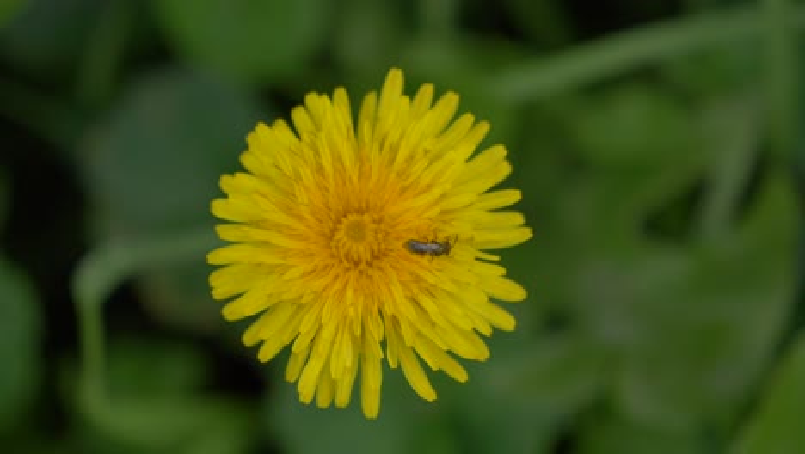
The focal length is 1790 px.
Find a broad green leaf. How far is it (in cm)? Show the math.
Position in the image: (165, 176)
Edge pixels: (159, 313), (172, 69)
Size in pixels = √((172 − 159)² + (313 − 69)²) = 244 px
Real size ≈ 3.9 cm
Distance = focal length × real size ÷ size in pixels = 1790 × 3.9 ÷ 244 = 28.6 cm
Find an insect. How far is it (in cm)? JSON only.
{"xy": [430, 246], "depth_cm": 19.6}
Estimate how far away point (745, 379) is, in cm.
27.7
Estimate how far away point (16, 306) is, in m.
0.27
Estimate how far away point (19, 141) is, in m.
0.31
